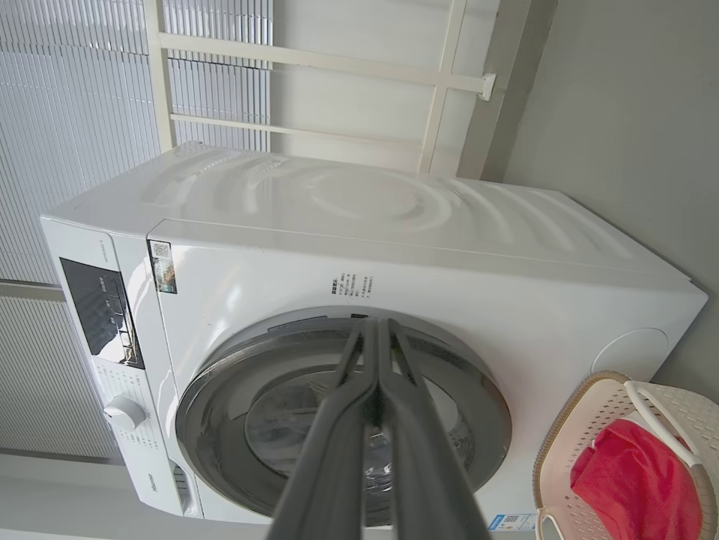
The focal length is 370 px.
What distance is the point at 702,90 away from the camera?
1.739 feet

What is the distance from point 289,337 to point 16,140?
165.0 centimetres

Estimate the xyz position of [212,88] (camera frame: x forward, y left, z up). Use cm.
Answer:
(130.6, 50.4, 61.6)

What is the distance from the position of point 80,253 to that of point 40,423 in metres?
2.410

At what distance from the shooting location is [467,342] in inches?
18.41

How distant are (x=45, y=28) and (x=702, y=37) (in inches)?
69.37

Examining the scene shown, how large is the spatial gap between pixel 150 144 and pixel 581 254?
146.4 cm

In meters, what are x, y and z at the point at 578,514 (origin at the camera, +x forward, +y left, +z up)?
(0.536, -0.341, -0.381)

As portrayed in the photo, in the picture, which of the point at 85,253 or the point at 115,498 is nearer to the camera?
the point at 85,253

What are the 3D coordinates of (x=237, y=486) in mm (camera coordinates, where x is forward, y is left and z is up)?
(567, 198, -346)

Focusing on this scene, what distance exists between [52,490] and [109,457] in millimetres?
305

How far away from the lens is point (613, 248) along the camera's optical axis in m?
0.544

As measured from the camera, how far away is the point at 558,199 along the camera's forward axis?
0.783 metres

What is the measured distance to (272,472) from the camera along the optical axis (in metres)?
0.592

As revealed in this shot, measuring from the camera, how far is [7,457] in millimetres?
2115

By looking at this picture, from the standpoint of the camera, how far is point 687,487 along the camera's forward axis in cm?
35.1

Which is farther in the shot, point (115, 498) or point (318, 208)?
point (115, 498)

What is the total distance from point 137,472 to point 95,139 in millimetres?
1285

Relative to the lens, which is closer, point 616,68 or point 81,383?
point 616,68

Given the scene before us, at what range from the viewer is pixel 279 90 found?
131.9 cm

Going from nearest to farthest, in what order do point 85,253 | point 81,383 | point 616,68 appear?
point 85,253 → point 616,68 → point 81,383

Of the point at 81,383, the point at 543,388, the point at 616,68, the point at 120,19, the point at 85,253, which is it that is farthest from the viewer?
the point at 81,383

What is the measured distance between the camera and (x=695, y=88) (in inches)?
21.35
